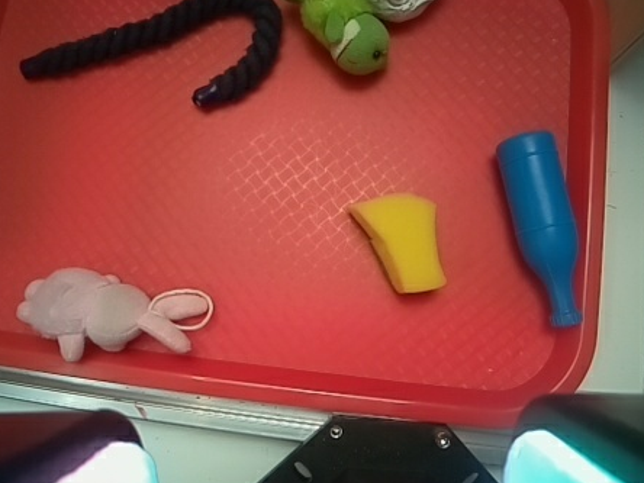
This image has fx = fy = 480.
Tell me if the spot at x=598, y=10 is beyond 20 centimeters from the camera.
Yes
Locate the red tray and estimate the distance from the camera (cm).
x=92, y=189, 31 centimeters
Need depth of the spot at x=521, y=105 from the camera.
Approximately 32 centimeters
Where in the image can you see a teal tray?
There isn't a teal tray in this view.
